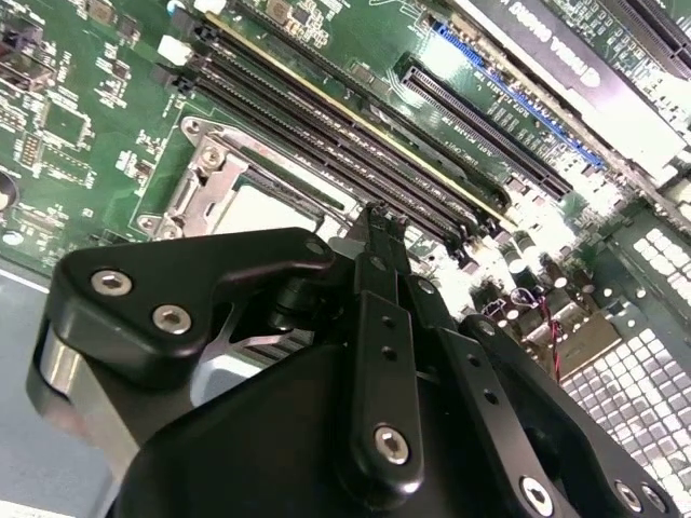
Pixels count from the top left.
### Give the depth of pixel (360, 201) relative to the camera.
19.6 cm

### Distance from pixel (215, 380) to pixel (123, 113)?
15.0 cm

### What's the 3D distance pixel (502, 171) to pixel (360, 201)?
6.4 cm

